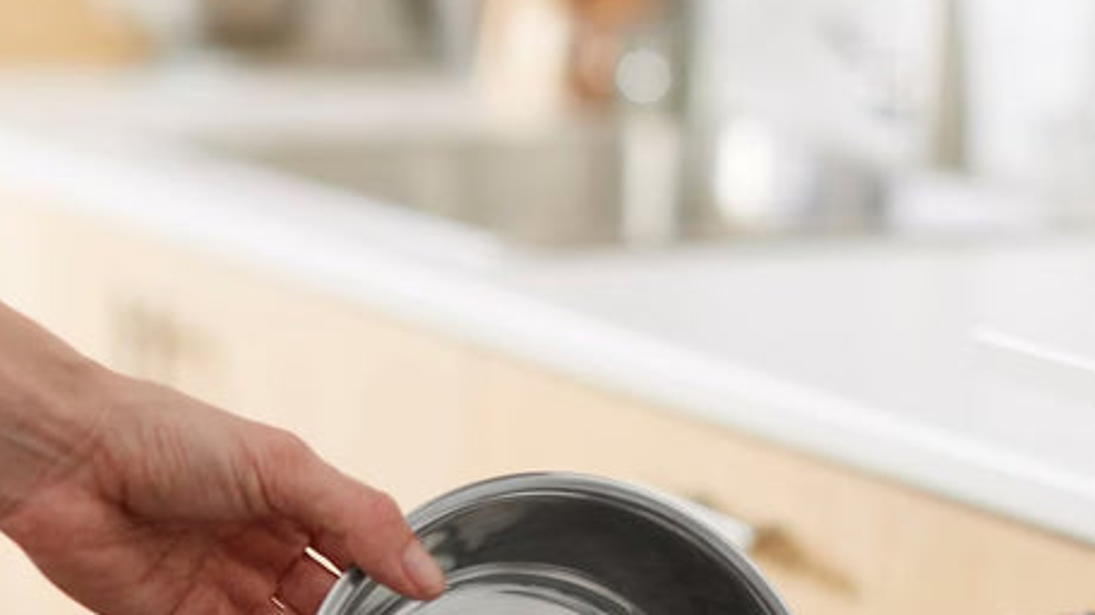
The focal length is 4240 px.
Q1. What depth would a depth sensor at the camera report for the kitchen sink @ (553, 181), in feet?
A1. 10.0 ft.

